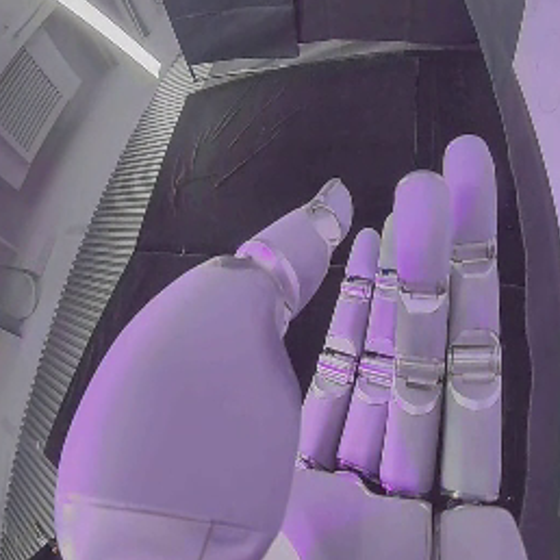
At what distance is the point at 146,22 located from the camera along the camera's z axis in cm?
223.0

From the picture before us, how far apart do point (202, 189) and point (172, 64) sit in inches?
51.28

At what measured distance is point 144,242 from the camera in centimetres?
114.5

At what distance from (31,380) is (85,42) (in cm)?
205.3

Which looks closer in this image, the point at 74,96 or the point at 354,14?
the point at 354,14

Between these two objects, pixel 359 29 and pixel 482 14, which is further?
pixel 359 29

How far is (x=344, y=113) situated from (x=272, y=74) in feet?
1.575

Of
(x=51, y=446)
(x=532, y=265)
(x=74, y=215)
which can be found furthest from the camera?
(x=74, y=215)

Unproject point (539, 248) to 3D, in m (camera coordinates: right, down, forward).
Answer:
(0.237, -0.026, 0.210)

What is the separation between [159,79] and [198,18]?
84.0cm

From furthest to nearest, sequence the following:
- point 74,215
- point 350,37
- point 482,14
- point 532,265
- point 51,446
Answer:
1. point 74,215
2. point 350,37
3. point 51,446
4. point 482,14
5. point 532,265

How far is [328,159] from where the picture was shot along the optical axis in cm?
93.0

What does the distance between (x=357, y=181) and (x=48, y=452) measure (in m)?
1.355

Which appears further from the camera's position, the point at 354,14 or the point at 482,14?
the point at 354,14

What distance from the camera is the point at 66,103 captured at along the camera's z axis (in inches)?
65.47

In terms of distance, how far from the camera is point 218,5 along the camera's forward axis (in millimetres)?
1094

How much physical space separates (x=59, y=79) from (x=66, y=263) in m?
1.177

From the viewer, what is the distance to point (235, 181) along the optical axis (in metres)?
1.067

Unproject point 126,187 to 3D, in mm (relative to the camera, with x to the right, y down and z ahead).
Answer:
(-788, -388, 1388)

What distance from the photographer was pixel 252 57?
4.191 ft

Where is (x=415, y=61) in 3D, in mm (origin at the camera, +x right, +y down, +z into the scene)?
(518, -674, 960)

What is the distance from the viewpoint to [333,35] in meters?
1.100

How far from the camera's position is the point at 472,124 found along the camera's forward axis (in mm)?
779
